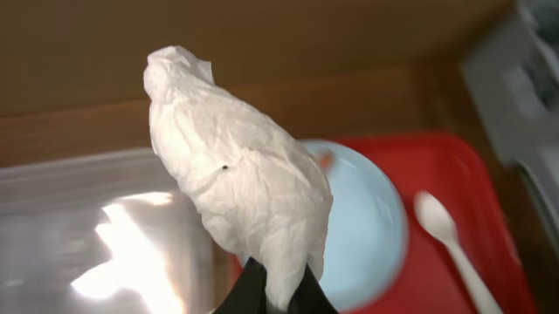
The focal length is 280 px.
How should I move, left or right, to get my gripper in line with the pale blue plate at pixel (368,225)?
right
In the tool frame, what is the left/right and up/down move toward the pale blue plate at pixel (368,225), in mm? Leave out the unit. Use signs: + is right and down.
[103, 144]
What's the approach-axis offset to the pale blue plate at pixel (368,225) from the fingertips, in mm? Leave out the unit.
191
